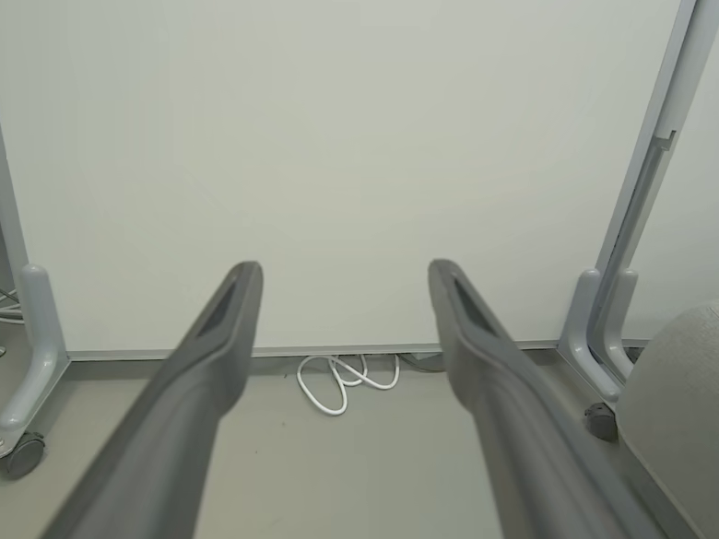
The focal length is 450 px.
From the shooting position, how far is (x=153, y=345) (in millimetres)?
783

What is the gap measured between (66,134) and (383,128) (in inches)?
17.51

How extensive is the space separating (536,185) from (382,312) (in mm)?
341

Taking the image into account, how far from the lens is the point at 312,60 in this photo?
0.60 meters

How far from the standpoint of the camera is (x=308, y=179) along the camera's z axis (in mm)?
680

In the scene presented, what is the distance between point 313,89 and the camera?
619mm

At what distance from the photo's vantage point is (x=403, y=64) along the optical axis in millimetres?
618

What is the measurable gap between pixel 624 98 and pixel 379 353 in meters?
0.60

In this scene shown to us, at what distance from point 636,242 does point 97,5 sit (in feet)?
3.05

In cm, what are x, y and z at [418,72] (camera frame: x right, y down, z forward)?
(8.6, -28.3, 62.7)

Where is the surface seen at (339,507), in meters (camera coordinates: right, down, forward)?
(-0.027, 0.333, 0.649)

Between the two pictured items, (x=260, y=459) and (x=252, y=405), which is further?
(x=252, y=405)

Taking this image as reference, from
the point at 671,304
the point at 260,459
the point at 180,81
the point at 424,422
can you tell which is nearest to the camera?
the point at 180,81

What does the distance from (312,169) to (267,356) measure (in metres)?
0.36

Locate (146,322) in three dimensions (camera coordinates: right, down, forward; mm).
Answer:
(-356, 87, 759)

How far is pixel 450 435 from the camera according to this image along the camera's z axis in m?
0.78

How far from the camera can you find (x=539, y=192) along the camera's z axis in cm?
74.3

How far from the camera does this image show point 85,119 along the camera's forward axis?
59.7 centimetres

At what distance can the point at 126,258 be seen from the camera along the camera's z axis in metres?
0.70

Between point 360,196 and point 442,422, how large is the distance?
1.372 feet

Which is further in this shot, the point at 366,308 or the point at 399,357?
the point at 399,357

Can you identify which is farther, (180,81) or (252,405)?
(252,405)

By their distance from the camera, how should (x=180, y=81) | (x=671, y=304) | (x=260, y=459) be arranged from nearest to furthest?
1. (x=180, y=81)
2. (x=260, y=459)
3. (x=671, y=304)
